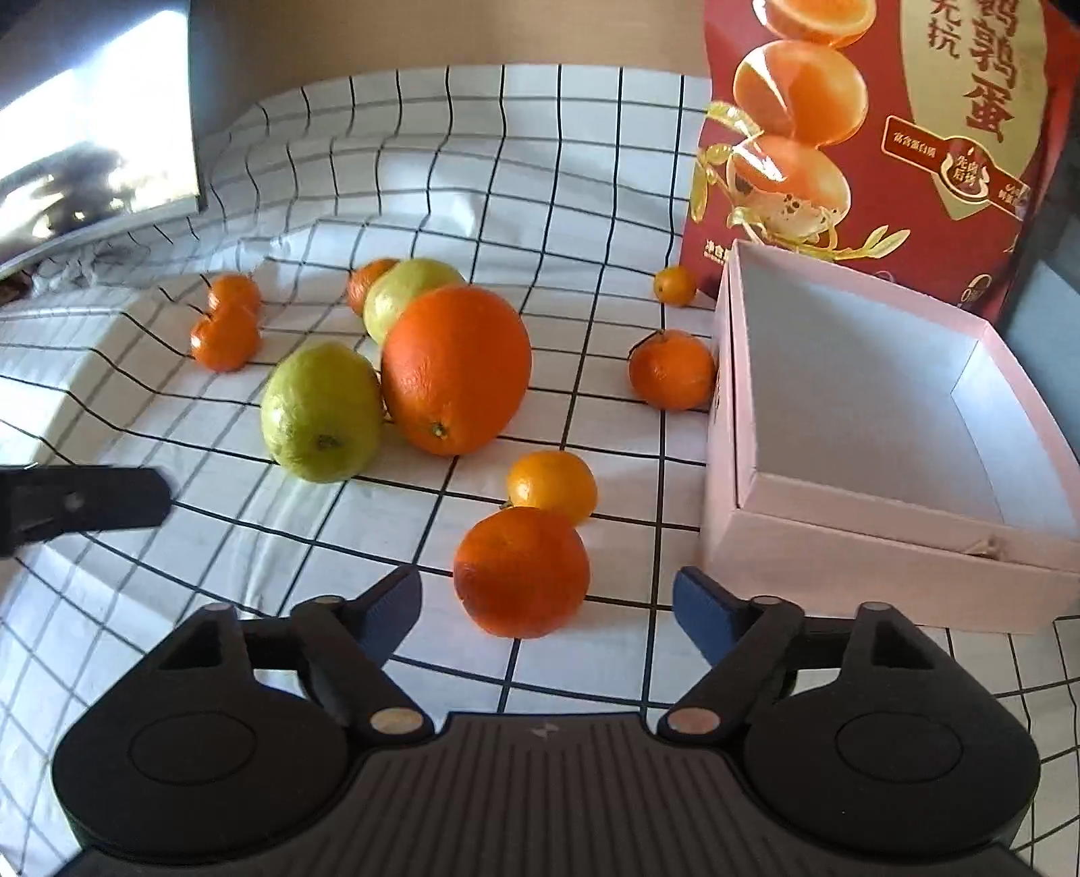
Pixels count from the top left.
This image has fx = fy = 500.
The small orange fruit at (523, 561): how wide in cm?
Roughly 4.4 cm.

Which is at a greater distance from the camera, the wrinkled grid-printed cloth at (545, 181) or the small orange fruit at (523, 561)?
The wrinkled grid-printed cloth.

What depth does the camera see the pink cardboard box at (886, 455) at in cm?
Roughly 23.5 cm.

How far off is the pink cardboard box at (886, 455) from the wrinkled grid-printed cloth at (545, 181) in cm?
Roughly 30.2 cm.

